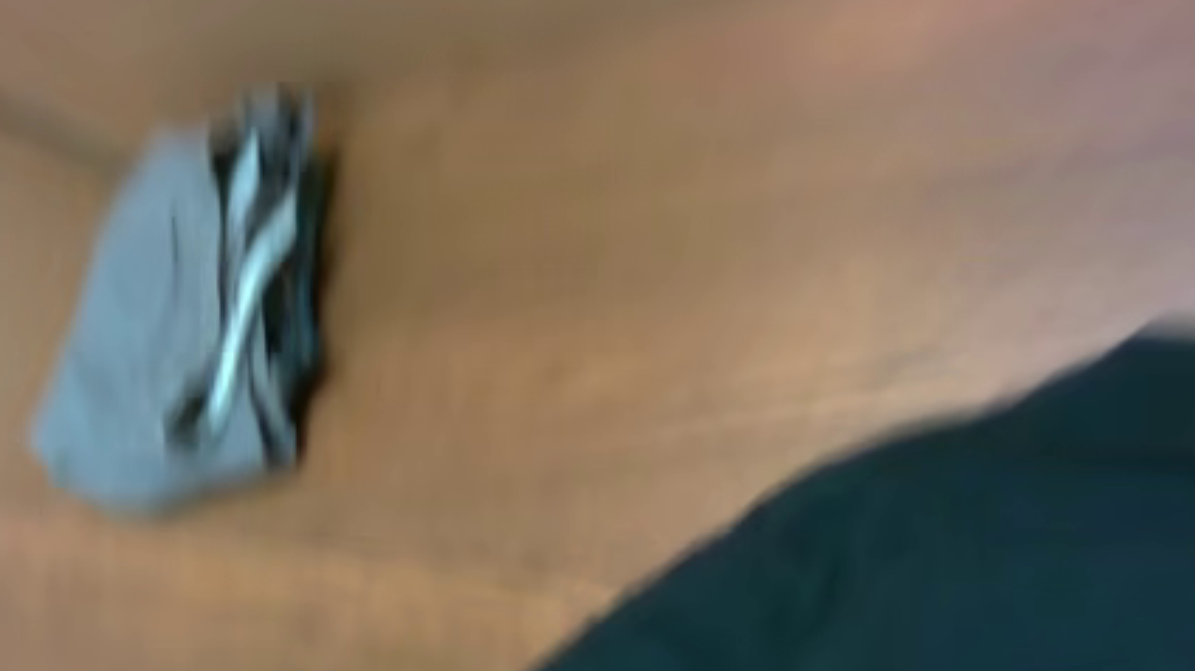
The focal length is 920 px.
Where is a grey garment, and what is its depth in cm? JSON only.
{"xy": [167, 413], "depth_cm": 63.1}
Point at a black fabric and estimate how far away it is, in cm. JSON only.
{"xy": [1075, 568], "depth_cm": 33.4}
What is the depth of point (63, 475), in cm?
72.5
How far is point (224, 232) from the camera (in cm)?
63.8
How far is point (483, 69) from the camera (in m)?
0.668
